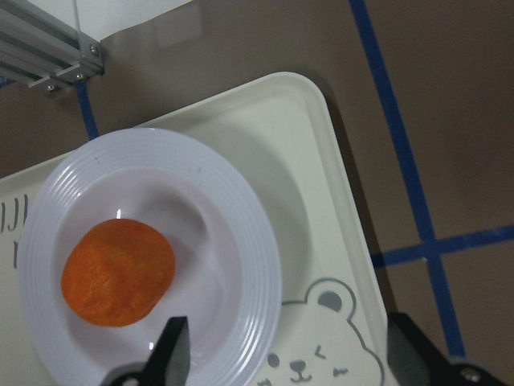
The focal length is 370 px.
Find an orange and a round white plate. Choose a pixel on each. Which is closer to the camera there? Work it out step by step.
Orange: at (118, 273), depth ≈ 23.4 cm
Round white plate: at (156, 177), depth ≈ 27.8 cm
Comparison: 23.4 < 27.8
Closer to the camera: orange
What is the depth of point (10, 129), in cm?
33.9
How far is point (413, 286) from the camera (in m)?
0.261
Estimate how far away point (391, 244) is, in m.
0.265
